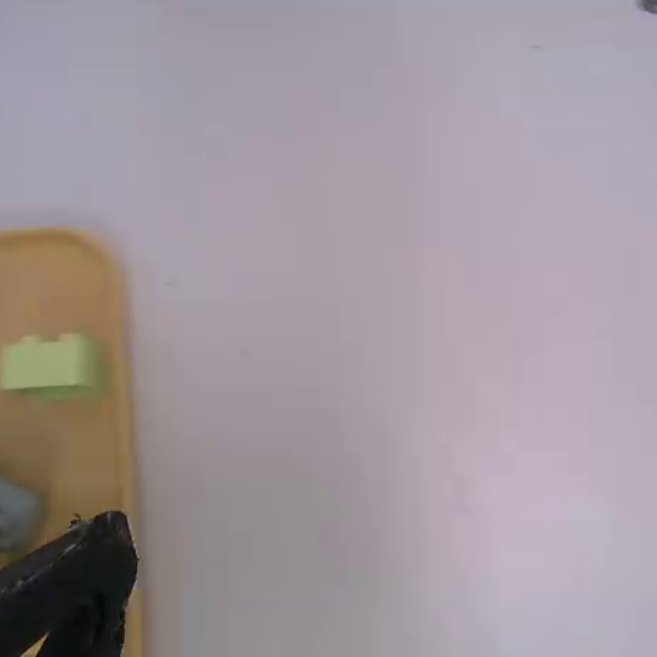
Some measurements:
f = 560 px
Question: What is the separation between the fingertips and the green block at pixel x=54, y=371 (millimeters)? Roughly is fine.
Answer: 207 mm from the fingertips.

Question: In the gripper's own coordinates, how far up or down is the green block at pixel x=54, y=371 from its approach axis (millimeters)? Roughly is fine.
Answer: It's 42 mm down.

